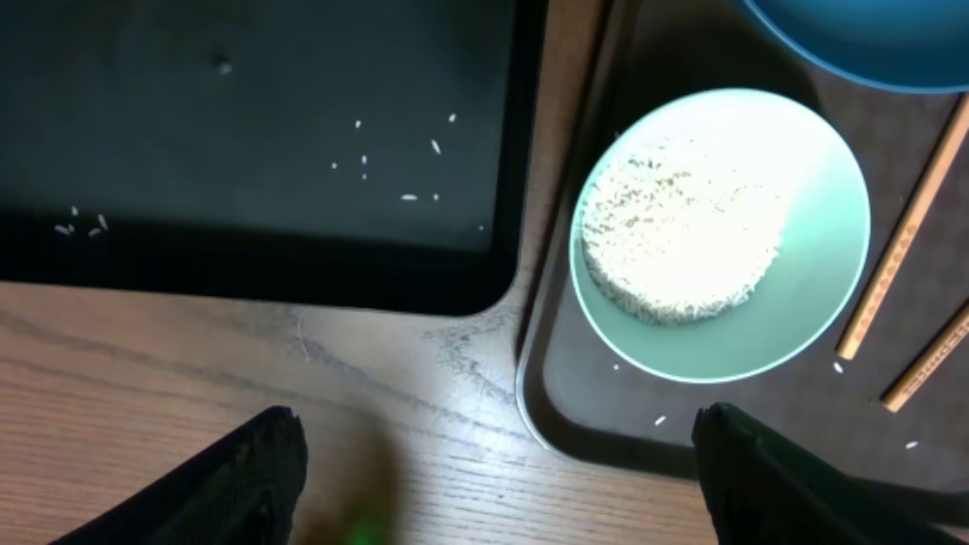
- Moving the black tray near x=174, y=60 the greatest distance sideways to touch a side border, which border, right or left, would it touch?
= right
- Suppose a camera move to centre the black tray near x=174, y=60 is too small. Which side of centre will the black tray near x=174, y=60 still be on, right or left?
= left
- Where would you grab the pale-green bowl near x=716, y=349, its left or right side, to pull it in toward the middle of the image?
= left
